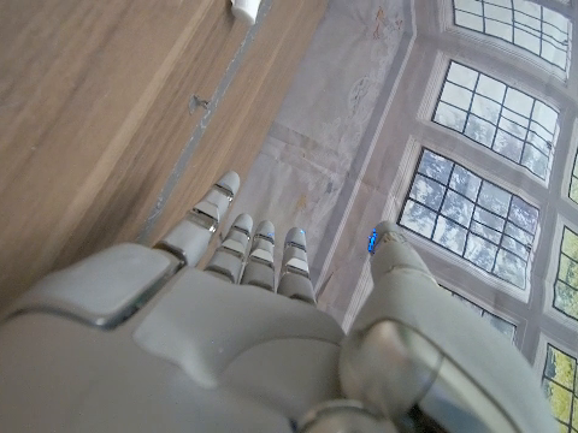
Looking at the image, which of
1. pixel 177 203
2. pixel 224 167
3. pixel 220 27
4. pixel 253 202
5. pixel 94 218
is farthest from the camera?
pixel 253 202

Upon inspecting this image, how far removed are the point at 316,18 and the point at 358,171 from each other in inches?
12.31

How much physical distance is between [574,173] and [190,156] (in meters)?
0.79

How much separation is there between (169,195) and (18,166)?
0.13m

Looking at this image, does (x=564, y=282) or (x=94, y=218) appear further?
(x=564, y=282)

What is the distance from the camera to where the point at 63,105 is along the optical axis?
0.356ft

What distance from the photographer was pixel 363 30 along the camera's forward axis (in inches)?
25.50

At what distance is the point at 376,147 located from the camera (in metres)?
0.55

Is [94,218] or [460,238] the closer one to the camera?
[94,218]

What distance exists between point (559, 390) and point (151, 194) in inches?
28.47

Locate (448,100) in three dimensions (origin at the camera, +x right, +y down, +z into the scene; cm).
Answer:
(34.1, -22.9, 59.9)

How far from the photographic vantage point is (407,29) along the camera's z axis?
665mm

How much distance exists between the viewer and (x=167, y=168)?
0.21 metres

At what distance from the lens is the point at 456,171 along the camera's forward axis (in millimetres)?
554

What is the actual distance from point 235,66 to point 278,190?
26.6cm

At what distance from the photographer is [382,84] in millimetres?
598

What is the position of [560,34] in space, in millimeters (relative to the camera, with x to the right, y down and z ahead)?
(655, -407, 694)

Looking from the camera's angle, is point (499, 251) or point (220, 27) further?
point (499, 251)

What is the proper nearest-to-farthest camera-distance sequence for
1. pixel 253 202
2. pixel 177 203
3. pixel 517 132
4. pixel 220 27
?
pixel 220 27 → pixel 177 203 → pixel 253 202 → pixel 517 132

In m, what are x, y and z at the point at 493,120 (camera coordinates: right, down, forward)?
(0.433, -0.187, 0.597)

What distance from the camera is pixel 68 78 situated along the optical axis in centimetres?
10.6

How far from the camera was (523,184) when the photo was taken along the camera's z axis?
0.57 metres

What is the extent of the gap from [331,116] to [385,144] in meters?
0.12
